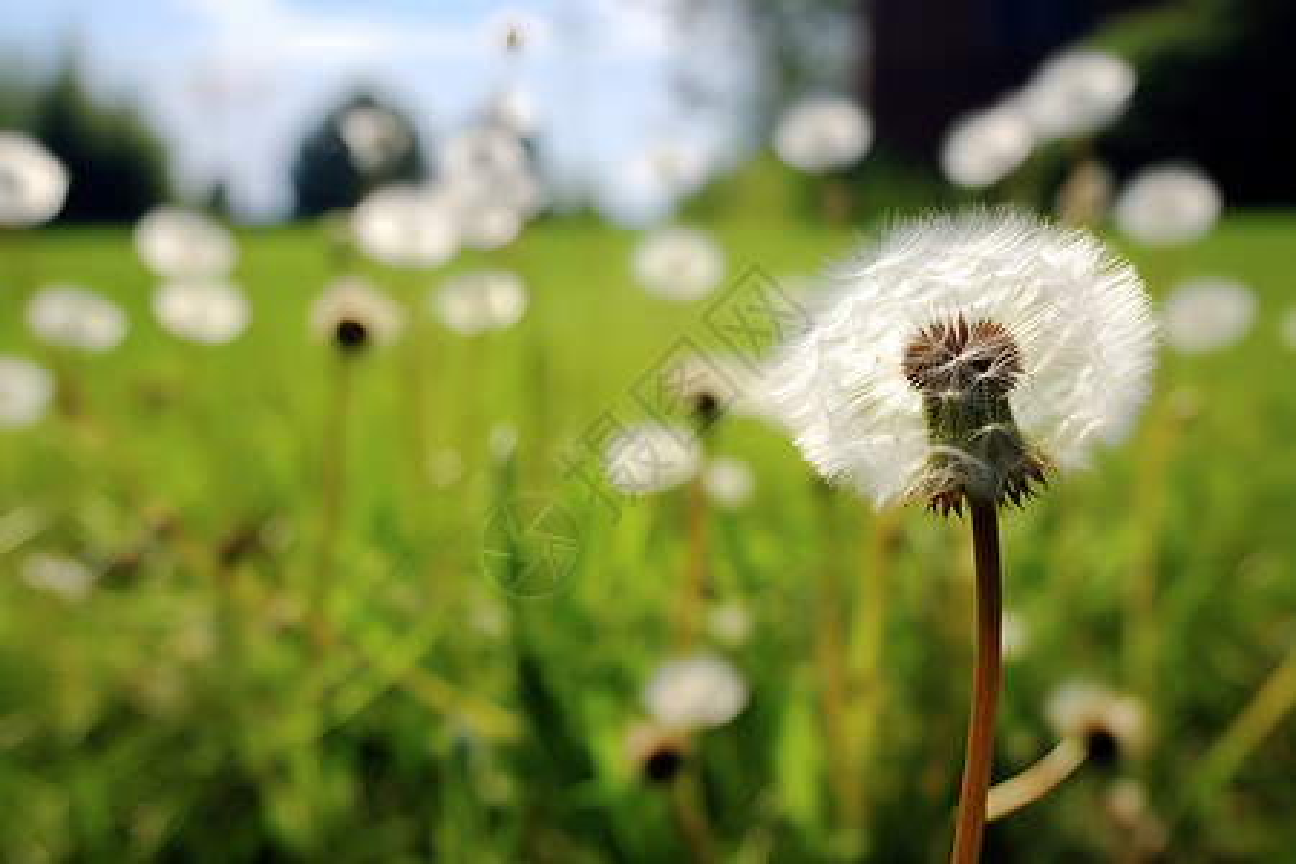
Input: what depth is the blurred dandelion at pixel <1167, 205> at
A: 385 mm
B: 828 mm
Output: B
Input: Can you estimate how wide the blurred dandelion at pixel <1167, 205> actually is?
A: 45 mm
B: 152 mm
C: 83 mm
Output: A
